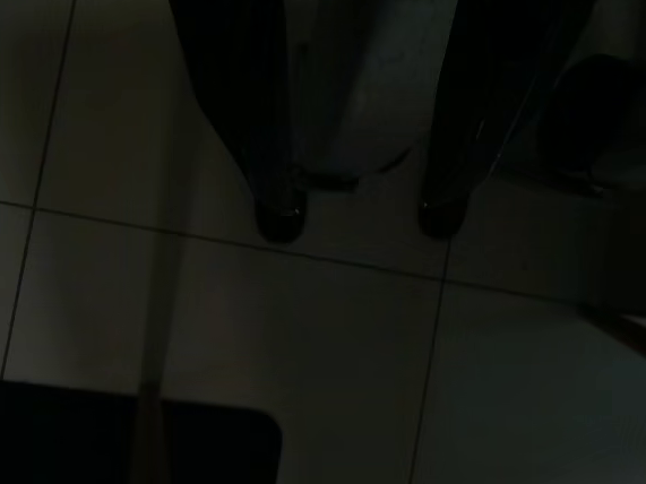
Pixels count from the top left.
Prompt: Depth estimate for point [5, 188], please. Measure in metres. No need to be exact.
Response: 0.60 m, roughly.

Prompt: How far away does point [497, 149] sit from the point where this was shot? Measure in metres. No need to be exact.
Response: 0.08 m, roughly.

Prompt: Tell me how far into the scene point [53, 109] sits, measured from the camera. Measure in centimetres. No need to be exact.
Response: Estimated at 62 cm.

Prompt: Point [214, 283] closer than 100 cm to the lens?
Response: Yes

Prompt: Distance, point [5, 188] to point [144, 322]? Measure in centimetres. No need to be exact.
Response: Roughly 26 cm in a straight line.

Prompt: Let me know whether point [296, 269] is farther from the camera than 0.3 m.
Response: Yes

